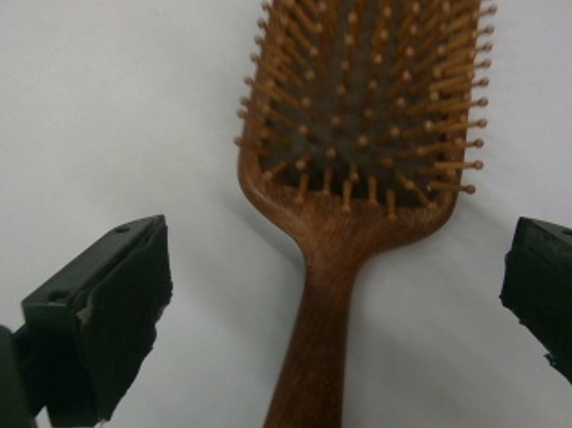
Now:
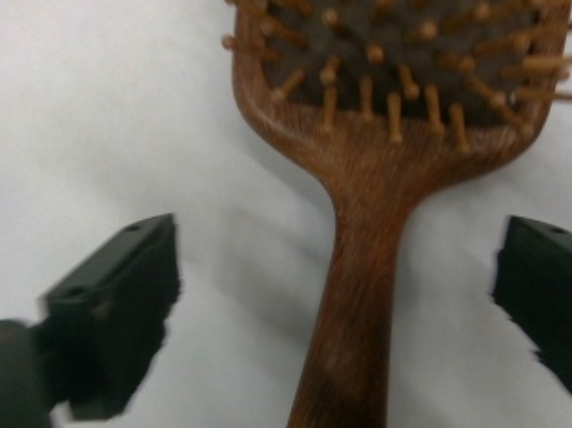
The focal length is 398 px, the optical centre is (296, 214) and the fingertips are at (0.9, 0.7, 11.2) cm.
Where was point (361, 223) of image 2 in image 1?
[323, 271]
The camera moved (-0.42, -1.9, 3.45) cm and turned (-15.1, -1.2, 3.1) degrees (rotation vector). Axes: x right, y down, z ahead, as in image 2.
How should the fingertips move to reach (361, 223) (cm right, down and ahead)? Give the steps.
Same point in image 1: (323, 271)
Lens distortion: small
With the camera's turn undone = (323, 271) rotated by (15.1, 1.2, -3.1) degrees = (332, 164)
Shift in y = 164 - 223 = -59 px
Pixels from centre = 164 - 214 = -50 px
Depth = (focal length × move down - pixels from centre × move ahead) / shift = (398 × (-1.9) - (-50) × 3.45) / (-59) = (-756.2 - (-172.5)) / (-59) = -583.7 / (-59) = 9.9 cm
Right of the camera = (x - centre x) × depth / focal length = (361 - 296) × 9.9 / 398 = 1.6 cm
Down from the camera = (y - centre y) × depth / focal length = (223 - 214) × 9.9 / 398 = 0.2 cm
Offset = (right, down, depth) - fingertips = (1.6, 0.2, 9.9) - (0.9, 0.7, 11.2) = (0.7, -0.5, -1.3) cm
Between the fingers? yes
